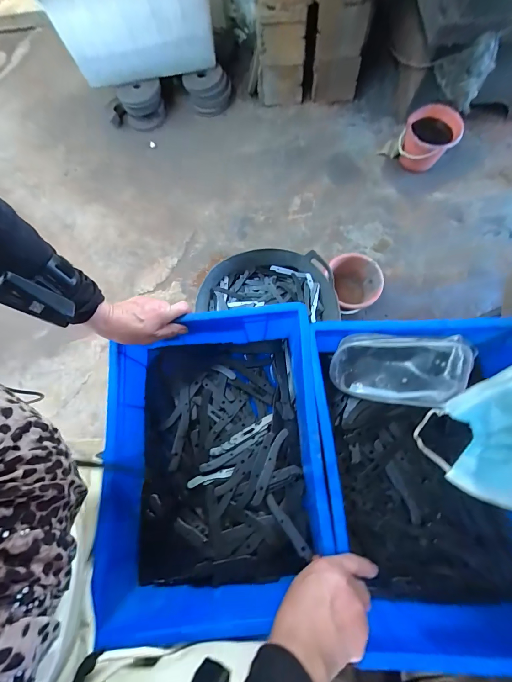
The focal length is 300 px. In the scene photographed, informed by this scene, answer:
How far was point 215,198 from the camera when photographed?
1.427 metres

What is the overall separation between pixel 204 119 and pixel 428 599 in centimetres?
187.9

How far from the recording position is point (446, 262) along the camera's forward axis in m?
1.317

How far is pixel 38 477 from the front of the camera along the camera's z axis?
16.7 cm

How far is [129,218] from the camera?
145.8 cm

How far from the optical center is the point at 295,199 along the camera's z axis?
138.3 centimetres

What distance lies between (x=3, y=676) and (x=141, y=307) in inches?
14.33

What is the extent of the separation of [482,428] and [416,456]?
0.274 m

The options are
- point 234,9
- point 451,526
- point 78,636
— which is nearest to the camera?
point 78,636

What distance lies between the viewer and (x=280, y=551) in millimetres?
443

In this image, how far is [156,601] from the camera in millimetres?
410

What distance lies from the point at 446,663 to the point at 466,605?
0.123 metres

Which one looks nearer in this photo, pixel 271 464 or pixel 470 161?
pixel 271 464

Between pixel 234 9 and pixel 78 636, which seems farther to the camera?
pixel 234 9

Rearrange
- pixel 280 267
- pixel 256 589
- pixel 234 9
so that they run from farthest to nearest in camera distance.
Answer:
pixel 234 9 → pixel 280 267 → pixel 256 589

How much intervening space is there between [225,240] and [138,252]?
40.0 centimetres

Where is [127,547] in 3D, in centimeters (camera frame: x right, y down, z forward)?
(-18.7, 30.1, 44.1)

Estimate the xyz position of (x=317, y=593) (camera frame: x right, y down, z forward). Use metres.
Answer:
(0.061, 0.253, 0.304)

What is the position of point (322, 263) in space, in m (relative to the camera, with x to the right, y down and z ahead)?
(0.197, -0.229, 0.887)

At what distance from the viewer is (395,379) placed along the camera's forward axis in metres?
0.474

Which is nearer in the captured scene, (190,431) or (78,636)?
(78,636)

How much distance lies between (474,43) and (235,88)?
105.3cm

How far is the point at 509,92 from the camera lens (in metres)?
1.322
